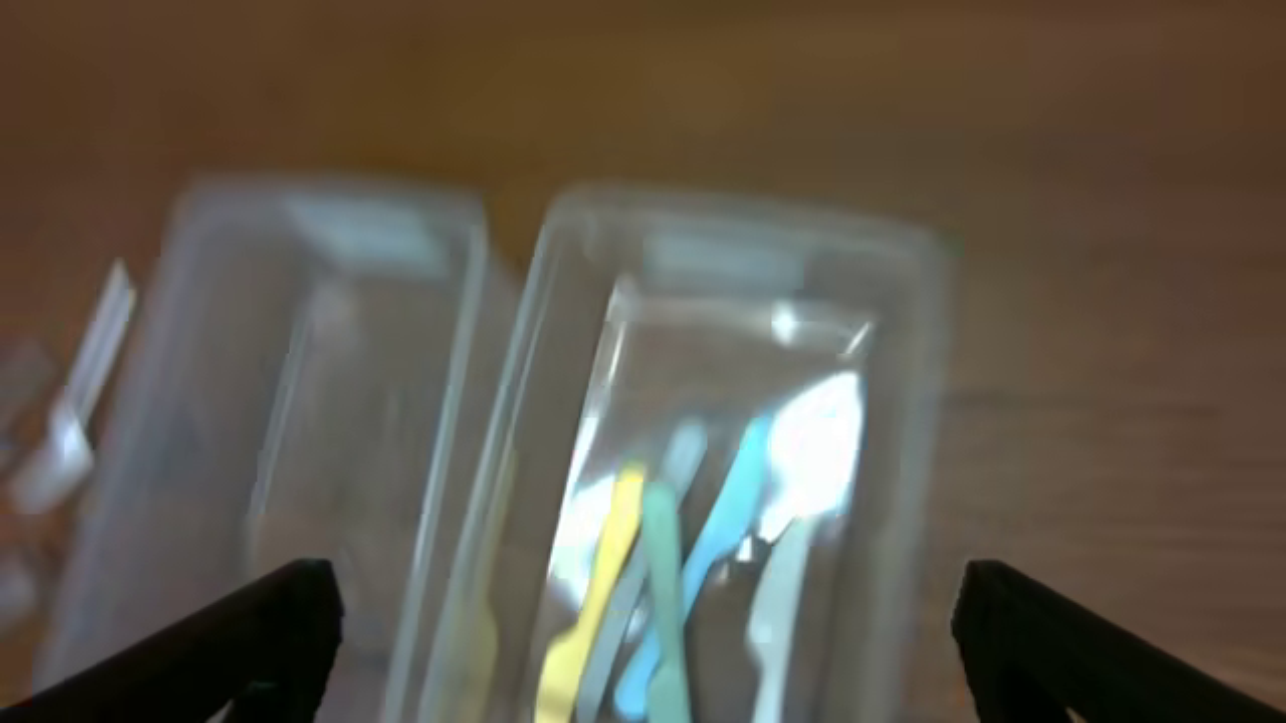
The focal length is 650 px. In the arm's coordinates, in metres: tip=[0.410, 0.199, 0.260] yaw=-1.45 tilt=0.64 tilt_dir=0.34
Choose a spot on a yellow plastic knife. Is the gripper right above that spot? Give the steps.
Yellow plastic knife: at (569, 649)
Going straight down, the gripper lands at: (716, 515)
Offset right in the image ≈ -0.080 m
Offset up in the image ≈ -0.072 m
Image right, in the arm's axes = (cos(yaw), sin(yaw)) = (cos(-1.45), sin(-1.45)) = (0.121, -0.993)
Image up, in the arm's axes = (-sin(yaw), cos(yaw)) = (0.993, 0.121)
Move = offset right × image right + offset up × image up = -0.080 × (0.121, -0.993) + (-0.072) × (0.993, 0.121) = (-0.081, 0.071) m
Goal = tip + move = (0.410, 0.199) + (-0.081, 0.071) = (0.329, 0.270) m
Distance to move = √((-0.081)² + 0.071²) = 0.108 m
Lined up (within 0.02 m)? 0.108 ≥ 0.02, so no
